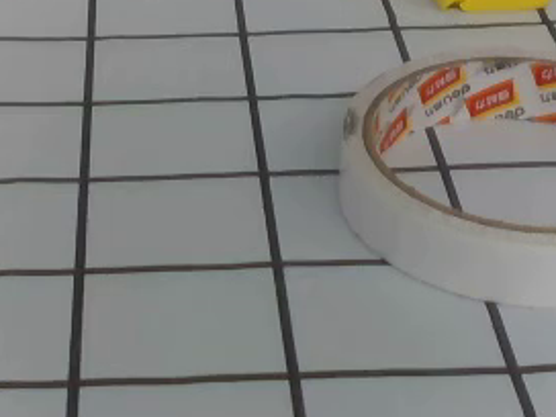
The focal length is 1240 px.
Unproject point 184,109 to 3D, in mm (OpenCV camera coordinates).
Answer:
(-28, -30, 381)

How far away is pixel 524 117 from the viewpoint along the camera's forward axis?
1.235ft

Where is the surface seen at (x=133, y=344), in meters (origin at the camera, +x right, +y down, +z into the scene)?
(-0.034, 0.032, 0.289)

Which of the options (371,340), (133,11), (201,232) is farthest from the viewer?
(133,11)

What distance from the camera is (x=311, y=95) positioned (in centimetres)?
38.9

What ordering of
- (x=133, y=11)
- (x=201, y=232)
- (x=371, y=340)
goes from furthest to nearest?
(x=133, y=11)
(x=201, y=232)
(x=371, y=340)

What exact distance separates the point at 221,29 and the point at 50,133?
8.4 cm

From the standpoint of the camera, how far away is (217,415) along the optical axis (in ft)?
0.885

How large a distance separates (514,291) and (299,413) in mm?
65

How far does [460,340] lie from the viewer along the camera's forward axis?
0.294m

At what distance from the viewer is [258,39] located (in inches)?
16.52

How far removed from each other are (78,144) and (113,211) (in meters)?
0.037

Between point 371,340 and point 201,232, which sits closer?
point 371,340

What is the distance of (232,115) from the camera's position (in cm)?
37.9

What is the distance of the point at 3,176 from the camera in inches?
13.66

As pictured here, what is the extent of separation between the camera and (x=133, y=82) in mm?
394

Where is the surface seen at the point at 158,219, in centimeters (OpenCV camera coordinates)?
(-3.2, 0.3, 33.2)

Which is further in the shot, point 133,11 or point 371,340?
point 133,11

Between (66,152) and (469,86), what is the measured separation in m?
0.118

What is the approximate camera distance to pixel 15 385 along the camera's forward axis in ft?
0.904

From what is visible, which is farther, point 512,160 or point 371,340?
point 512,160
